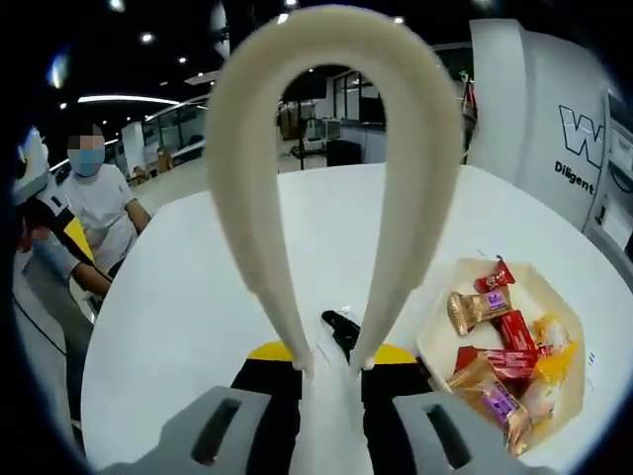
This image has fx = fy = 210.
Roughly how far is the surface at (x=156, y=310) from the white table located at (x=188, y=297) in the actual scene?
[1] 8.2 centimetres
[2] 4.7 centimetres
2
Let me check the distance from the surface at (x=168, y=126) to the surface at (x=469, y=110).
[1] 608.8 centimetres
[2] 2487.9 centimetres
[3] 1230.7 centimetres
1
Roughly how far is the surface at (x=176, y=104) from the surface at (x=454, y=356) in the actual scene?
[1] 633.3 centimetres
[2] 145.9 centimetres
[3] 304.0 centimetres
1
